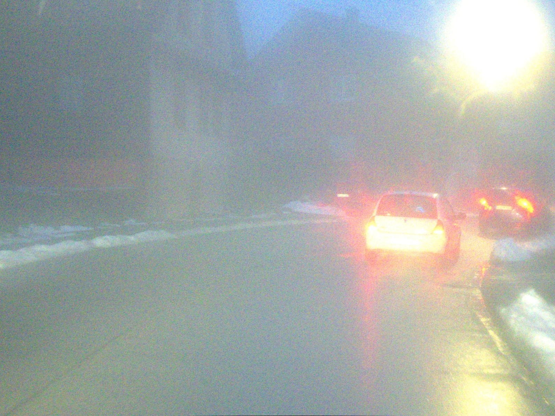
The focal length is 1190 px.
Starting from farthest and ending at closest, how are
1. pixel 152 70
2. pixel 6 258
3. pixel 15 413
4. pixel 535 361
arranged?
pixel 152 70
pixel 6 258
pixel 535 361
pixel 15 413

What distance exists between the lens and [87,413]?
758 centimetres

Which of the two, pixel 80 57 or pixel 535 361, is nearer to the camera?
pixel 535 361

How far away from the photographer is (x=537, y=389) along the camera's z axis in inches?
358

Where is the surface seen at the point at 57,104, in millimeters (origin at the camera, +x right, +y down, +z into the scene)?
(-6128, -2879, 33110)

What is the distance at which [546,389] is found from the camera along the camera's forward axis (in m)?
9.03

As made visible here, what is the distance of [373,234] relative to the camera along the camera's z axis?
72.9 ft

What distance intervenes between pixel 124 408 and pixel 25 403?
2.19 ft

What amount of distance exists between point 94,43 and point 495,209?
1304 centimetres

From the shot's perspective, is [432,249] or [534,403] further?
[432,249]

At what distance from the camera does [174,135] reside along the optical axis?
1313 inches

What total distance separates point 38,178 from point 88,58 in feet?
11.8

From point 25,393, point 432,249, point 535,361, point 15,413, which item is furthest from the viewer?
point 432,249

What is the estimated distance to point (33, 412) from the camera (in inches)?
296

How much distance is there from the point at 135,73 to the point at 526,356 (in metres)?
23.0

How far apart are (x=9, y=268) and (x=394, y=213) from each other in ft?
25.9

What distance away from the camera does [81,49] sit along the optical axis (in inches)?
1293

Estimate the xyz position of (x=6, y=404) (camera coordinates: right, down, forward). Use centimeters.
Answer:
(-177, 128, 778)

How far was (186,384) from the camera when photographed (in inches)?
343

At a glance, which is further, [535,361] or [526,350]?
[526,350]

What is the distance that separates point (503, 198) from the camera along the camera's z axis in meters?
35.9

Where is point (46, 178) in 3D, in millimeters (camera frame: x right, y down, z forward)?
(-6403, -818, 32935)

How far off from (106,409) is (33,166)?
2609 cm
